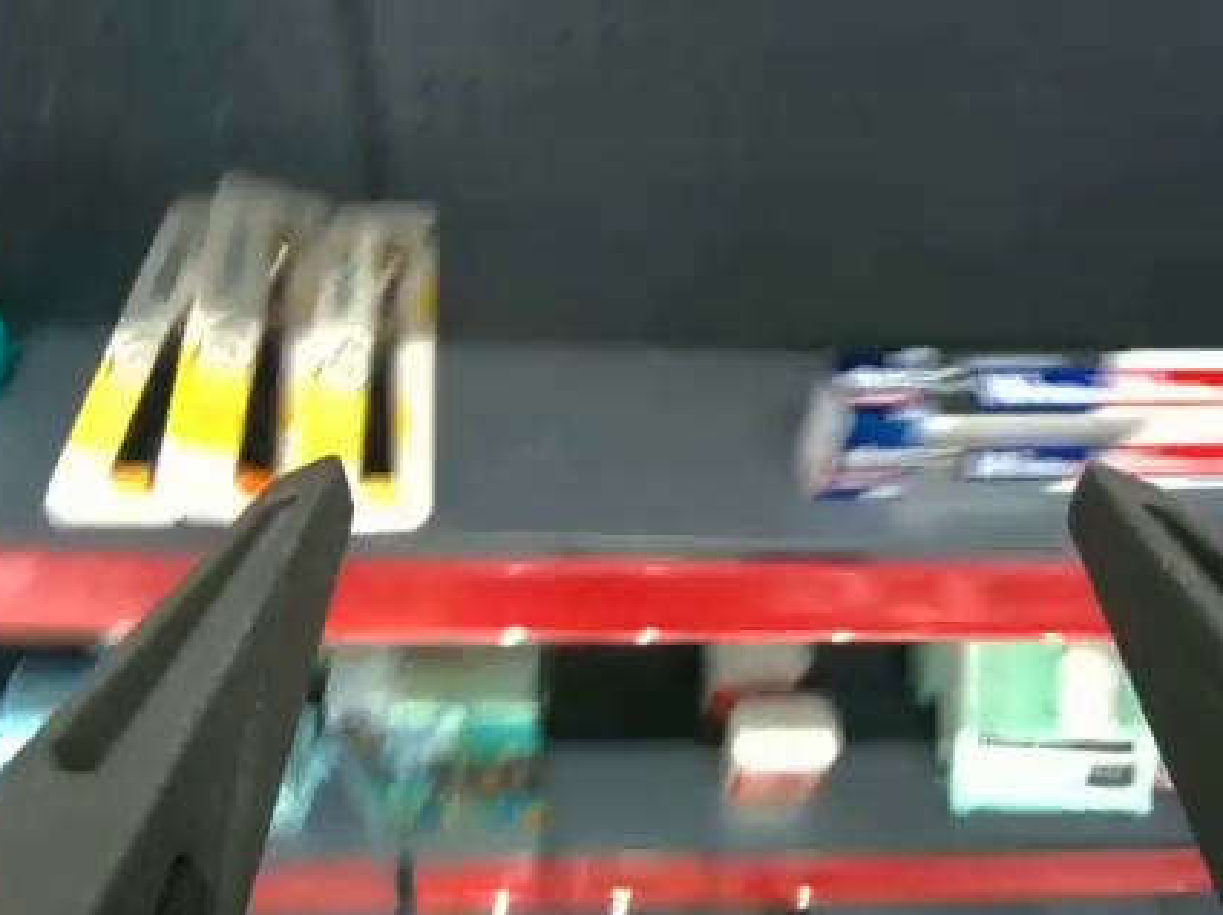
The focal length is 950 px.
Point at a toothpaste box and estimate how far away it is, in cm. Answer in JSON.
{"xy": [925, 415], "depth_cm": 40.1}
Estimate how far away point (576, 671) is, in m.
0.823
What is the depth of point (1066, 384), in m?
0.415
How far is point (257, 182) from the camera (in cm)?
59.6
